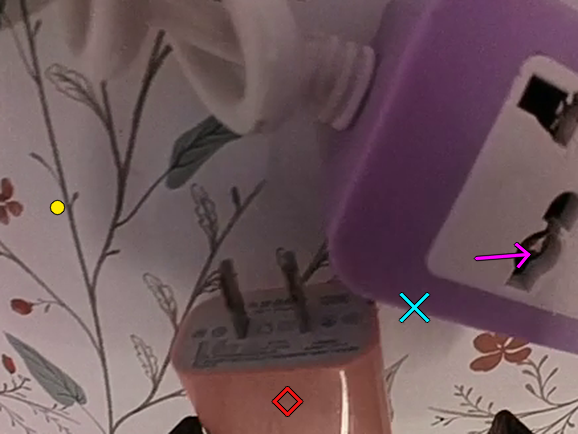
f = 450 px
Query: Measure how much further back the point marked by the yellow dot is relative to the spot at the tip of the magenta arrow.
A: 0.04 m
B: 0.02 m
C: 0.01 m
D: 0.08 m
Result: A
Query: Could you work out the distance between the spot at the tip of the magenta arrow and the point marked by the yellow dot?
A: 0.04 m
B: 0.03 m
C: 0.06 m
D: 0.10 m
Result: D
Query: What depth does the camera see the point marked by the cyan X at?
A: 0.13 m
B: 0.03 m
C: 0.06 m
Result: C
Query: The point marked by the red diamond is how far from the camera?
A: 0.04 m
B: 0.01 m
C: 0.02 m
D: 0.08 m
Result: D
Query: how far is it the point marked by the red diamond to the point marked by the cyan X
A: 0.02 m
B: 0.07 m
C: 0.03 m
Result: C
